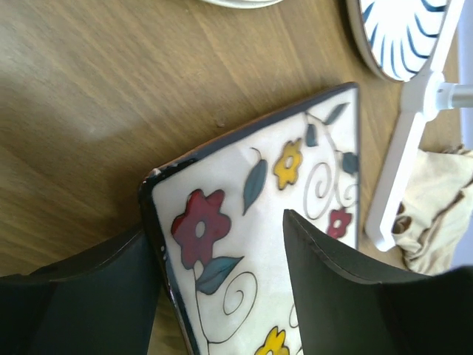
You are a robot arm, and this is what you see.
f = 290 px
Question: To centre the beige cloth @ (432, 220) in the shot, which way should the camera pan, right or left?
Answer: right

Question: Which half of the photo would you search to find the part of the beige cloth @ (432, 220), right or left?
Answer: right

